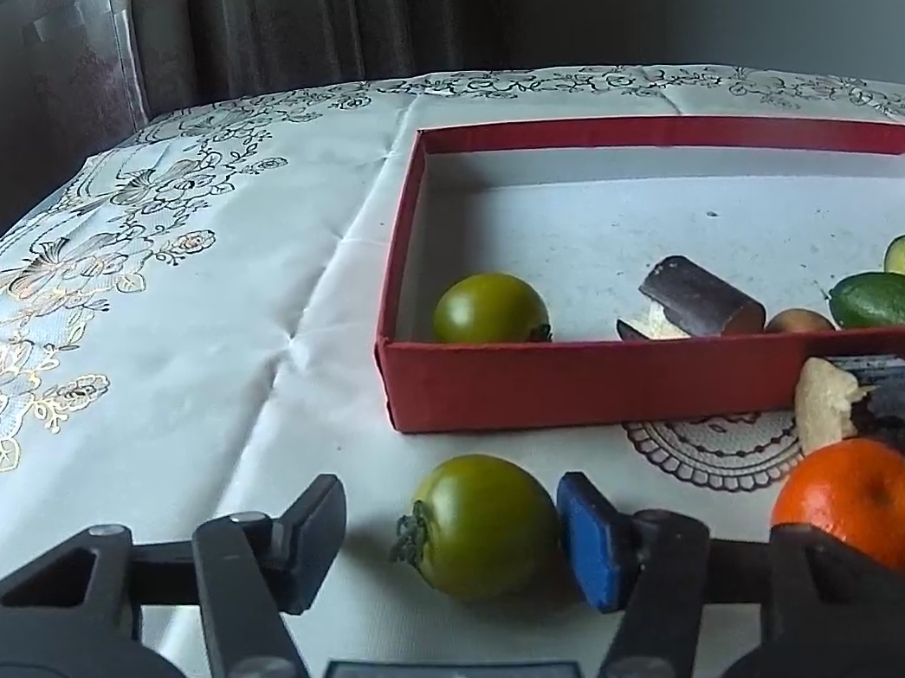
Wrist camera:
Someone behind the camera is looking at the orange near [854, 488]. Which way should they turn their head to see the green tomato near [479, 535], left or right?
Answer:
left
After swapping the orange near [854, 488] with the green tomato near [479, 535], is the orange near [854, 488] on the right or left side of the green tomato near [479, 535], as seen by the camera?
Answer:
left
